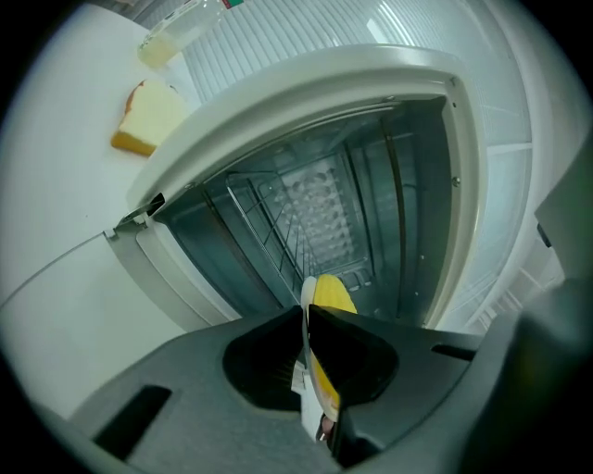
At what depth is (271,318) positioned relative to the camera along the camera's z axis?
0.251ft
